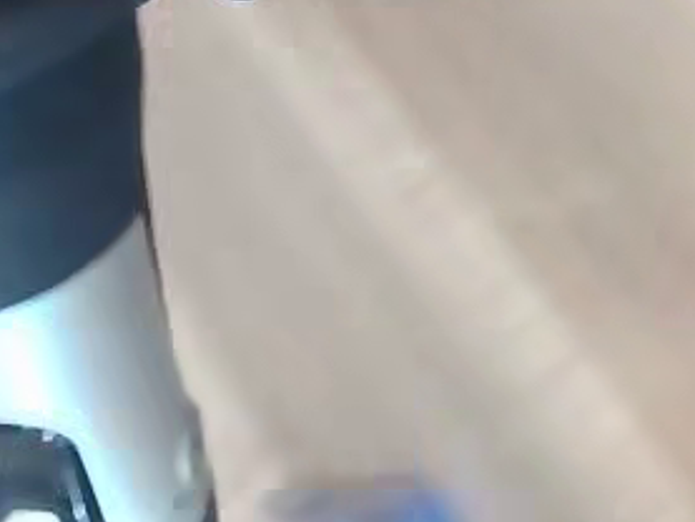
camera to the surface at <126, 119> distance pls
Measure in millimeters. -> roughly 81 mm
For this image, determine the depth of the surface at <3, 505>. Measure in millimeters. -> roughly 119 mm
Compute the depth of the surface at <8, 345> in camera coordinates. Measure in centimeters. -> roughly 8.8 cm
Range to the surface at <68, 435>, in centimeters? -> roughly 11.3 cm
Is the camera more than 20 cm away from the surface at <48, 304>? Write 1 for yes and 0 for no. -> 0
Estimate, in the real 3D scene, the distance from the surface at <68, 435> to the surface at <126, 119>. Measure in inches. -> roughly 2.2 in
